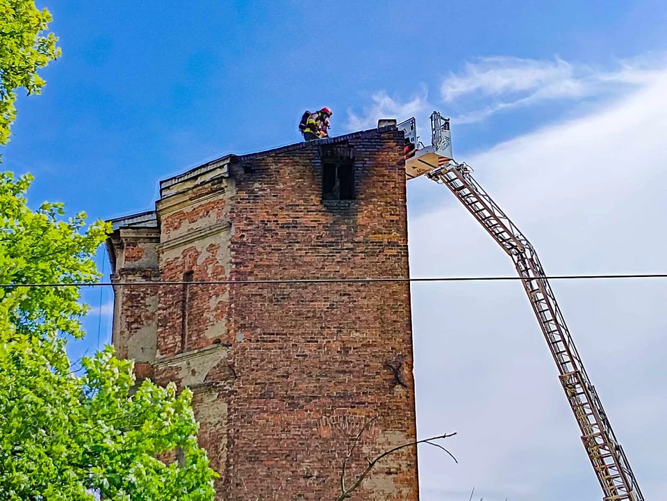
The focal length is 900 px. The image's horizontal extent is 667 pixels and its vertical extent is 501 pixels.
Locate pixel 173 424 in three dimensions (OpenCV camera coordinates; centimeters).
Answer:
(-210, 228, 1173)

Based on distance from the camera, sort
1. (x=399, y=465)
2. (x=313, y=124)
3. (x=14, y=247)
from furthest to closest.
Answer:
(x=313, y=124), (x=399, y=465), (x=14, y=247)

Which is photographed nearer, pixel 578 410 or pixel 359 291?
pixel 359 291

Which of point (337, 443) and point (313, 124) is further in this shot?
point (313, 124)

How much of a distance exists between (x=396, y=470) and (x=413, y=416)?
3.01ft

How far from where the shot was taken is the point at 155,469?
11.4 meters

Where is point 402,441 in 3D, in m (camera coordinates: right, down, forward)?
(1.13, 3.11, 14.63)

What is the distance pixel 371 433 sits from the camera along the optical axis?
14.6 meters

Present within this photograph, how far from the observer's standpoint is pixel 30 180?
1191 centimetres

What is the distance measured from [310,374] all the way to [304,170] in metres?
3.76

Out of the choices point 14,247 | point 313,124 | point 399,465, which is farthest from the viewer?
point 313,124

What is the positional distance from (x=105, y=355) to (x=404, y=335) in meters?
5.41

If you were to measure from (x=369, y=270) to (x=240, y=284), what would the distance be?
88.7 inches

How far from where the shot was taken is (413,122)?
1889cm

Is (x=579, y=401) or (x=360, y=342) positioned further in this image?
(x=579, y=401)

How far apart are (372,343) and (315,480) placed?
2.45m

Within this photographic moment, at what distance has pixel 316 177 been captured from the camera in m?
16.2

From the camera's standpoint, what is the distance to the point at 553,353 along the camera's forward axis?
2072 centimetres

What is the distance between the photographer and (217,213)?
645 inches

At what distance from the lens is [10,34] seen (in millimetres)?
12000

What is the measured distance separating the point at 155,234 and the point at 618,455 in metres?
11.3

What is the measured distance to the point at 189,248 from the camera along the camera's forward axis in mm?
16672

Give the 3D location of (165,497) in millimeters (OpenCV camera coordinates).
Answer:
(-2099, 3081, 11211)
